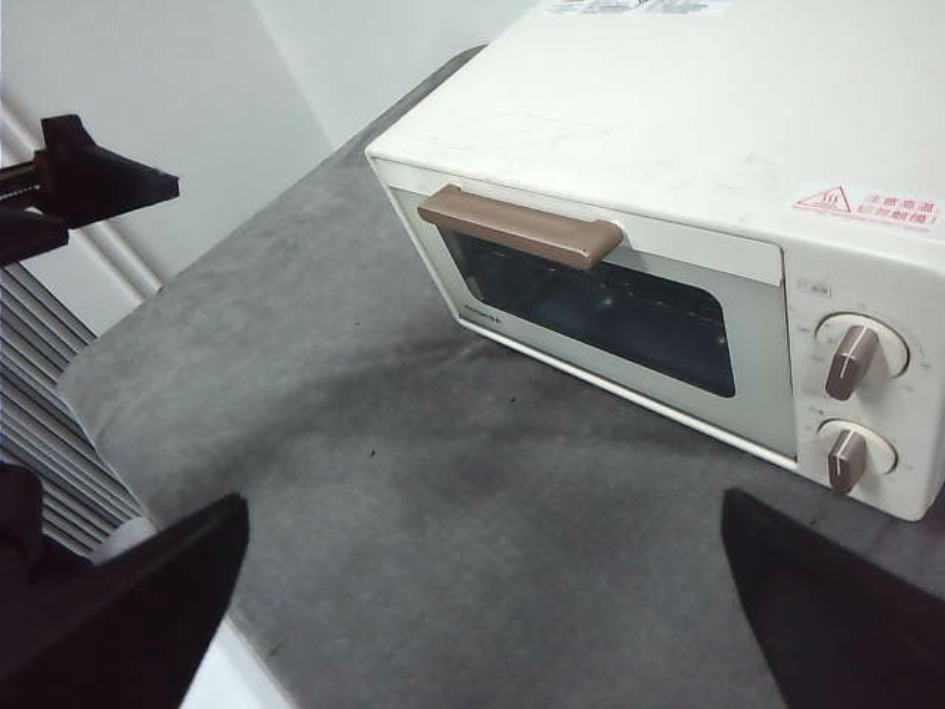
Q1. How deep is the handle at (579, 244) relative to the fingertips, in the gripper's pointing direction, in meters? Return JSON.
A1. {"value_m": 0.221}

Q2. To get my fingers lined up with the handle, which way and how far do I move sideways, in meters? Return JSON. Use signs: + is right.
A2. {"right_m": 0.046}

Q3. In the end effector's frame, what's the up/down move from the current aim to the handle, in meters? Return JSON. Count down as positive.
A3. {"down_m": -0.003}

